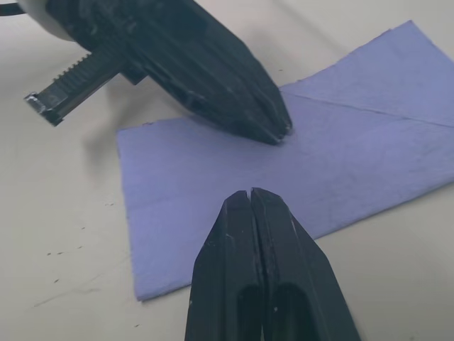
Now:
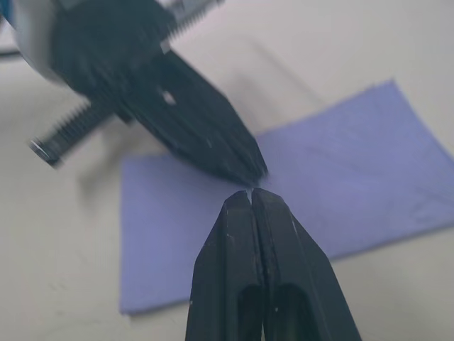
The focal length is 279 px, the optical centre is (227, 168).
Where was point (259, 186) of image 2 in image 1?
[281, 143]
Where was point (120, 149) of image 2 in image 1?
[127, 111]
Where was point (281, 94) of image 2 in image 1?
[301, 47]
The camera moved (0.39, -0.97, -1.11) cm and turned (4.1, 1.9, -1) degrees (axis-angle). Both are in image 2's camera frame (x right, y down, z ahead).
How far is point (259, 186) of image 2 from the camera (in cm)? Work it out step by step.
In image 1: (281, 143)
Lens distortion: small
Corrected for the turn = (281, 143) rotated by (-4.1, -1.9, 1) degrees = (272, 164)
Parallax in y = 164 - 186 = -22 px
Pixels from centre = 164 - 168 = -4 px
Depth = (focal length × move down - pixels from centre × move ahead) / parallax = (279 × (-0.97) - (-4) × (-1.11)) / (-22) = (-270.63 - 4.44) / (-22) = -275.07 / (-22) = 12.5 cm
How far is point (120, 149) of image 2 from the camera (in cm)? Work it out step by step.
In image 1: (127, 111)
Lens distortion: small
Corrected for the turn = (127, 111) rotated by (-4.1, -1.9, 1) degrees = (119, 129)
Parallax in y = 129 - 149 = -20 px
Pixels from centre = 129 - 168 = -39 px
Depth = (focal length × move down - pixels from centre × move ahead) / parallax = (279 × (-0.97) - (-39) × (-1.11)) / (-20) = (-270.63 - 43.29) / (-20) = -313.92 / (-20) = 15.7 cm
